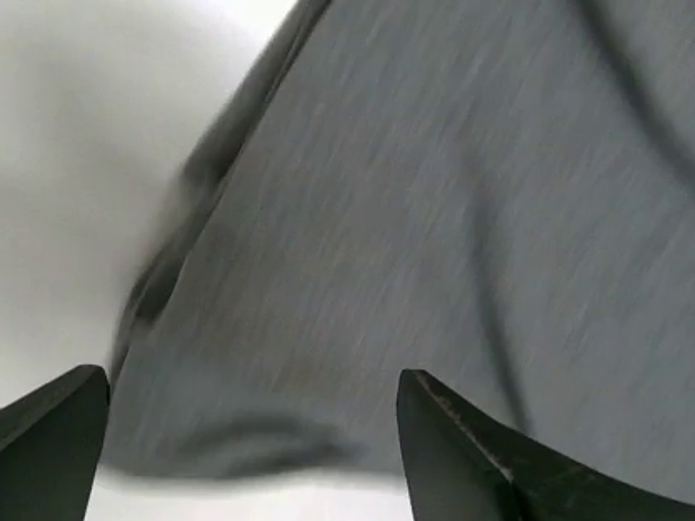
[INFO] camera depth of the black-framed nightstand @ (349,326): No black-framed nightstand in view.
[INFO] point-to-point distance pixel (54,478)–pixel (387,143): 16 centimetres.
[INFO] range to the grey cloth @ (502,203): 25 centimetres.
